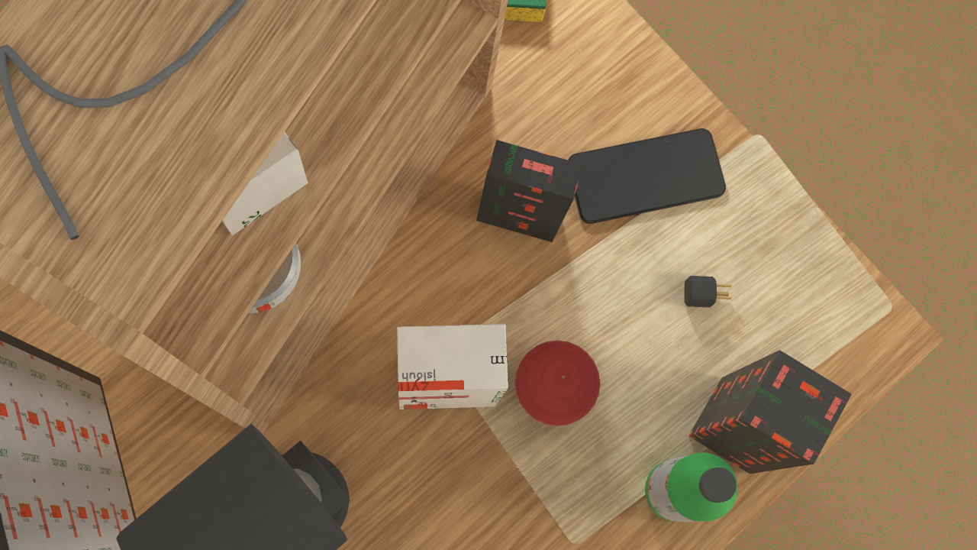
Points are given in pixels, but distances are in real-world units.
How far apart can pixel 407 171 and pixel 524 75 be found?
0.170 m

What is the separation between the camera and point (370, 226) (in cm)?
122.7

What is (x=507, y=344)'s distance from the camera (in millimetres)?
1224

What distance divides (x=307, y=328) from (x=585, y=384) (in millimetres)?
285

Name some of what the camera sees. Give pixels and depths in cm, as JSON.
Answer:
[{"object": "box", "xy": [451, 366], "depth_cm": 104.7}]

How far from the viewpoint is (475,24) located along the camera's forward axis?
1074mm

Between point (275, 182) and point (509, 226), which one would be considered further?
point (509, 226)

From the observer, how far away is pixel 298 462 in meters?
1.060

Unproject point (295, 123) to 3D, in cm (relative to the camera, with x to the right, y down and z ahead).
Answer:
(-13.7, -10.8, 84.4)

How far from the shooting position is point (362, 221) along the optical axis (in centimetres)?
103.5

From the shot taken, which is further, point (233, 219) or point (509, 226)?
point (509, 226)

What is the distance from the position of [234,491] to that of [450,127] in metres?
0.773

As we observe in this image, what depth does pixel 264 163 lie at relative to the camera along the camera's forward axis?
0.757 meters

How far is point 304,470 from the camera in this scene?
41.51 inches

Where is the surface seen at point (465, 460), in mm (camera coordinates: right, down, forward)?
(-23, 187, 1198)

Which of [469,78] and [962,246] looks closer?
[469,78]

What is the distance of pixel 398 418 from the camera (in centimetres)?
120.3

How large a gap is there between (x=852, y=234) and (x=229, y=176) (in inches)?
60.66
